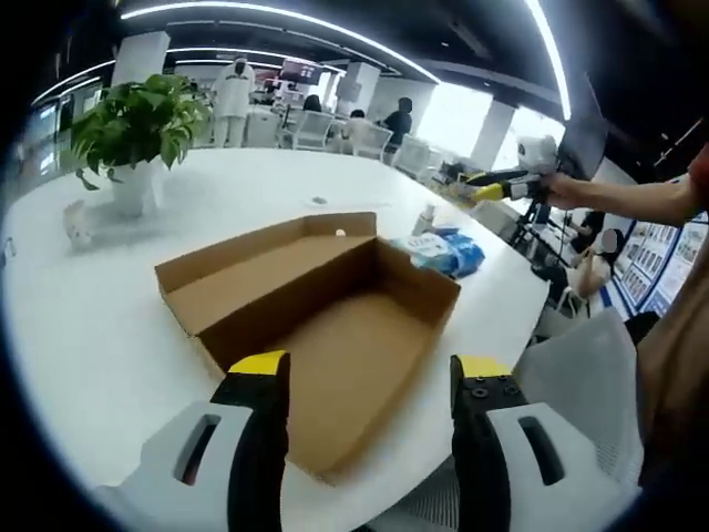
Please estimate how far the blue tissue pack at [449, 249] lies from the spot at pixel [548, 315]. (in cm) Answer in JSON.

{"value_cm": 156.1}

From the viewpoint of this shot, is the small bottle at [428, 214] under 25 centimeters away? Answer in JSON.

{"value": false}

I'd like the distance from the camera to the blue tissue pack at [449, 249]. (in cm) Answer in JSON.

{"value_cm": 47.4}

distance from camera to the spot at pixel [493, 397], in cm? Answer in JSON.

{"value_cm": 6.6}

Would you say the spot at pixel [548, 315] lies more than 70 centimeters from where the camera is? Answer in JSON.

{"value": true}

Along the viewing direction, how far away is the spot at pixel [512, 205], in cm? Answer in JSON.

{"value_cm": 206.4}

